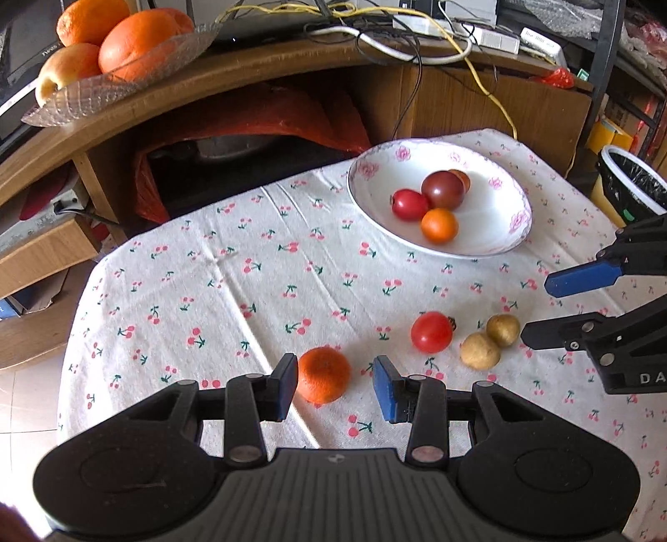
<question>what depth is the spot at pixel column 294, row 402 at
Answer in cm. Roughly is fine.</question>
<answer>roughly 19 cm</answer>
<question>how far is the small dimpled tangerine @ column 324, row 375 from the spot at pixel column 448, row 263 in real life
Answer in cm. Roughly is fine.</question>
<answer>roughly 15 cm</answer>
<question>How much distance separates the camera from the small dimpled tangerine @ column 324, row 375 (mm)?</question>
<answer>roughly 173 mm</answer>
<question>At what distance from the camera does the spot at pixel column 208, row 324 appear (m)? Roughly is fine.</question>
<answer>roughly 0.22 m</answer>
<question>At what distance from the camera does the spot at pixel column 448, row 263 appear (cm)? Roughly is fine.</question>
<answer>roughly 26 cm</answer>
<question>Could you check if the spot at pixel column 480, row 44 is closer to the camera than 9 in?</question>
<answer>no</answer>
